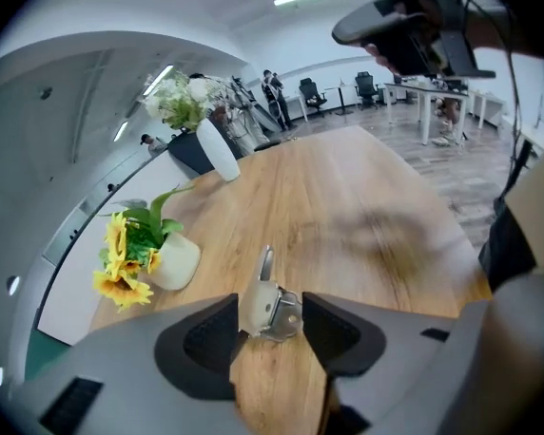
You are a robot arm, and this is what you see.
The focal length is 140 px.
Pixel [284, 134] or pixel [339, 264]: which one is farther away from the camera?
pixel [284, 134]

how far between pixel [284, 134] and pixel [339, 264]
3.769 m

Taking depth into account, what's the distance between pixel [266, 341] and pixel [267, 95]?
4.071 m

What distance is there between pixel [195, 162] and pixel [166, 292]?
0.871 m

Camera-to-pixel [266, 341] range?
0.129 m

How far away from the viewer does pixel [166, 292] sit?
0.226 m

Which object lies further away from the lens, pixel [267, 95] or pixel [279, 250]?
pixel [267, 95]

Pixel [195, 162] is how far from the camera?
0.859 m

